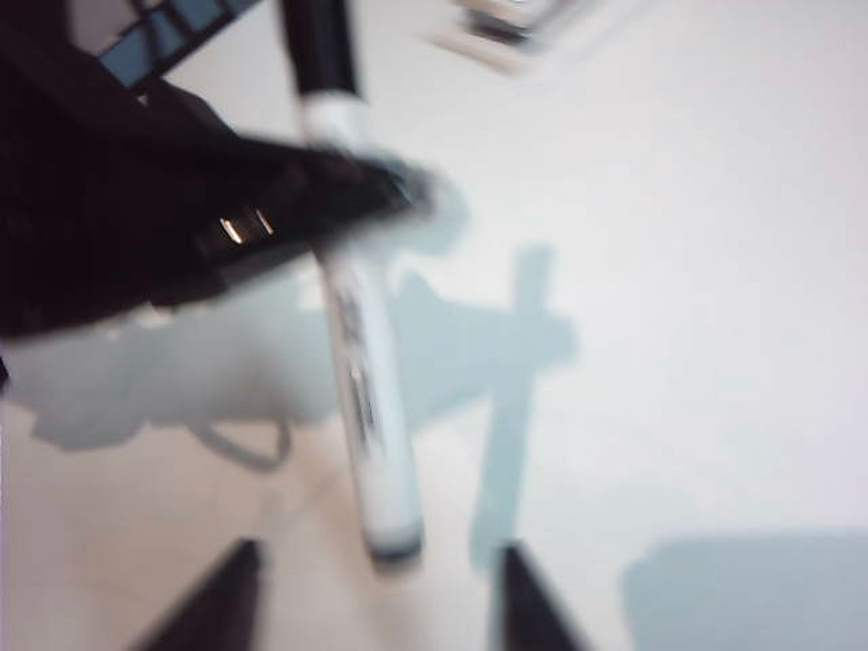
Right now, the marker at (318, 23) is 11 cm from the gripper tips.
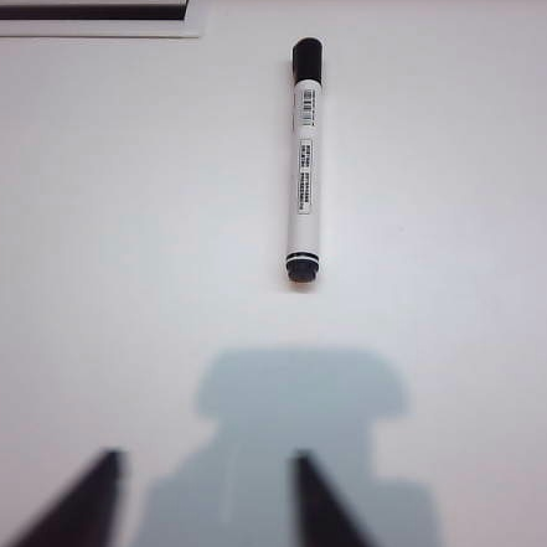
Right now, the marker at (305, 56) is 26 cm from the gripper tips.
